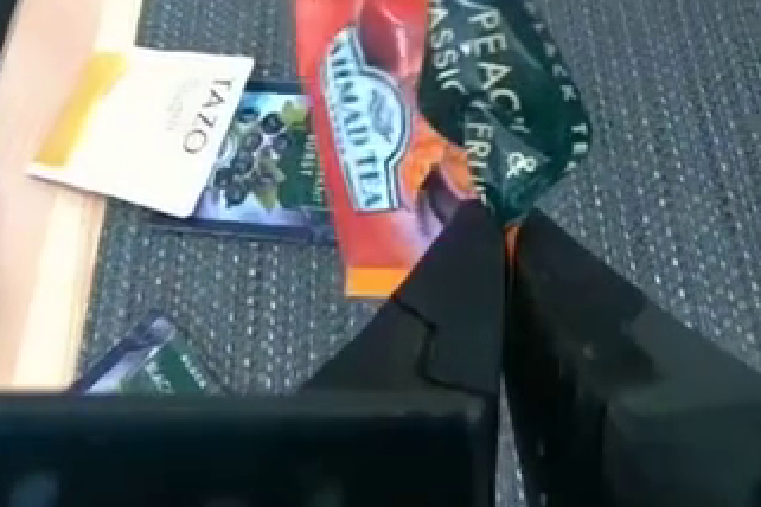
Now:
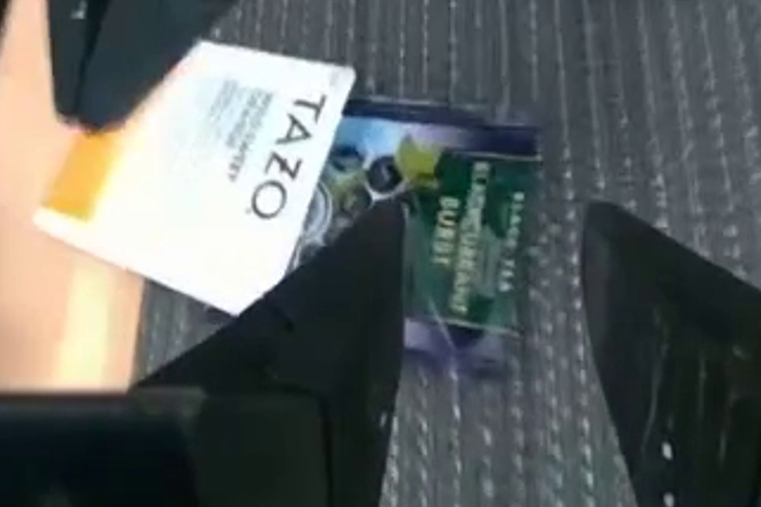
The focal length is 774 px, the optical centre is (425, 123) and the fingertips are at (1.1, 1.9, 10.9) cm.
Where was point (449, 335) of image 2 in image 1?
[311, 217]
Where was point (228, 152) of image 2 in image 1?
[168, 114]
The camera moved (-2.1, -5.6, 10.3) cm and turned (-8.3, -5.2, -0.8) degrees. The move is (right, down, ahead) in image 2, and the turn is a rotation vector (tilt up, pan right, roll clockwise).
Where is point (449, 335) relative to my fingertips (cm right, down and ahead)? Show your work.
Match in image 1: (311, 217)
Lens distortion: small
Without the rotation = (311, 217) rotated by (8.3, 5.2, 0.8) degrees = (382, 103)
Disparity in y = 103 − 335 = -232 px
Pixels from centre = 103 − 123 = -20 px
Depth = (focal length × move down − pixels from centre × move ahead) ÷ disparity = (774 × (-5.6) − (-20) × 10.3) ÷ (-232) = (-4334.4 − (-206)) ÷ (-232) = -4128.4 ÷ (-232) = 17.8 cm
Right of the camera = (x − centre x) × depth ÷ focal length = (449 − 425) × 17.8 ÷ 774 = 0.6 cm
Down from the camera = (y − centre y) × depth ÷ focal length = (335 − 123) × 17.8 ÷ 774 = 4.9 cm
From the fingertips = (right, down, depth) − fingertips = (0.6, 4.9, 17.8) − (1.1, 1.9, 10.9) = (-0.5, 3.0, 6.9) cm
Would the fingertips close on that exact spot? no
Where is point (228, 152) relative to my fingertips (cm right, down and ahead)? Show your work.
Match in image 1: (168, 114)
Lens distortion: small
Without the rotation = (168, 114) rotated by (8.3, 5.2, 0.8) degrees = (242, -1)
Disparity in y = -1 − 152 = -153 px
Pixels from centre = -1 − 123 = -124 px
Depth = (focal length × move down − pixels from centre × move ahead) ÷ disparity = (774 × (-5.6) − (-124) × 10.3) ÷ (-153) = (-4334.4 − (-1277.2)) ÷ (-153) = -3057.2 ÷ (-153) = 20.0 cm
Right of the camera = (x − centre x) × depth ÷ focal length = (228 − 425) × 20.0 ÷ 774 = -5.1 cm
Down from the camera = (y − centre y) × depth ÷ focal length = (152 − 123) × 20.0 ÷ 774 = 0.7 cm
From the fingertips = (right, down, depth) − fingertips = (-5.1, 0.7, 20.0) − (1.1, 1.9, 10.9) = (-6.2, -1.2, 9.1) cm
Would the fingertips close on that exact spot? no
